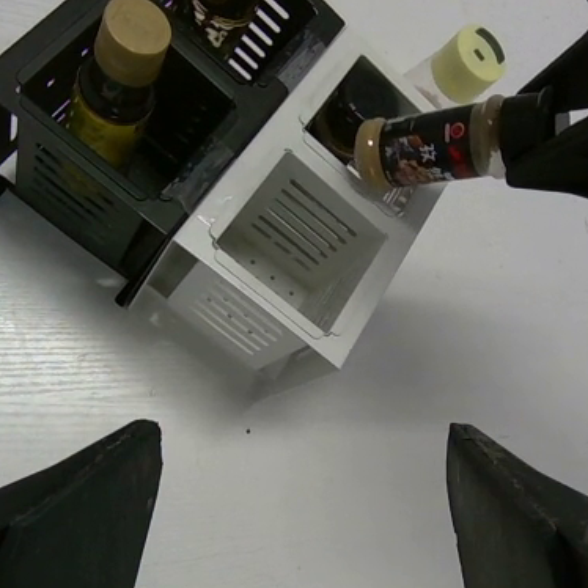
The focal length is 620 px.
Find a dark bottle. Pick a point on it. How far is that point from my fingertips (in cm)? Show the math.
Where the fingertips would meet: pixel (300, 434), depth ≈ 14.9 cm
Dark bottle: pixel (112, 102), depth ≈ 28.9 cm
Ahead = object depth − fingertip depth = 28.9 − 14.9 = 14.0 cm
Right of the fingertips ≈ -9.4 cm
Down from the fingertips ≈ -14.0 cm
Straight-line distance = √(ahead² + right² + down²) = √(14.0² + (-9.4)² + (-14.0)²) = 21.9 cm
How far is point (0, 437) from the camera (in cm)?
36.1
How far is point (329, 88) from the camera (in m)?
0.357
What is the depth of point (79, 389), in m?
0.386
